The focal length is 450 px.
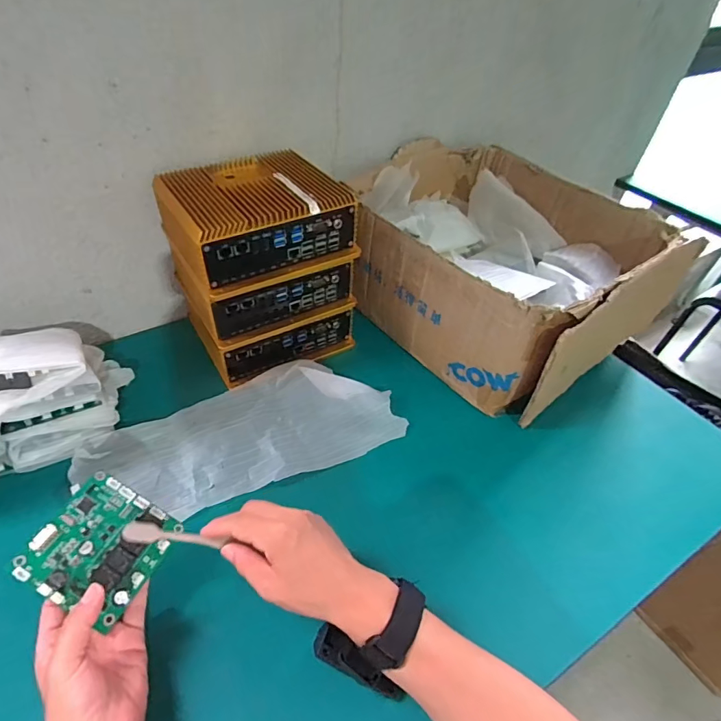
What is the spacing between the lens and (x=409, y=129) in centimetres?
70.6

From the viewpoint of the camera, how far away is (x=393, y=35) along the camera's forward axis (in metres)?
0.604

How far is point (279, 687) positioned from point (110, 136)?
56.2 cm

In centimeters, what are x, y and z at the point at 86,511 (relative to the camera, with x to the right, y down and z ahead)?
(-22.5, 12.4, 35.0)

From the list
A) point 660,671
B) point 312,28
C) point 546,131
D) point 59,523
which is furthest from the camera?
point 660,671

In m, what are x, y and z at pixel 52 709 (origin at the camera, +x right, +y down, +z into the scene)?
(-0.196, 0.222, 0.264)

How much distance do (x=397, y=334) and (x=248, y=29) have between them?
0.389 metres

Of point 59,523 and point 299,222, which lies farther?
point 299,222

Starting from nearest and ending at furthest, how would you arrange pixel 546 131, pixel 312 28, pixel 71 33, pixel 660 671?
pixel 71 33 → pixel 312 28 → pixel 546 131 → pixel 660 671

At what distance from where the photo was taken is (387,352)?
0.630 metres

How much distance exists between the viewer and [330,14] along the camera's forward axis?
54.1 centimetres

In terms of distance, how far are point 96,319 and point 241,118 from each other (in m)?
0.316

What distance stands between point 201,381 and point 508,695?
0.503 m

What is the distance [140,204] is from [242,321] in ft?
0.629

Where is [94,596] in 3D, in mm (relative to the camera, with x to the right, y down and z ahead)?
(-189, 167, 300)

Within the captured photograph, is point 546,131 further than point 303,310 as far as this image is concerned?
Yes

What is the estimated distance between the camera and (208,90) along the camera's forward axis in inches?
20.23

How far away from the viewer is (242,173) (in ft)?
1.803

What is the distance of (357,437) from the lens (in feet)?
1.719

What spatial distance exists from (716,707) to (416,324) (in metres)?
1.099

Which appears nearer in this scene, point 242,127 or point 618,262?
point 242,127

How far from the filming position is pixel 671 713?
37.09 inches

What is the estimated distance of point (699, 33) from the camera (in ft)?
3.053
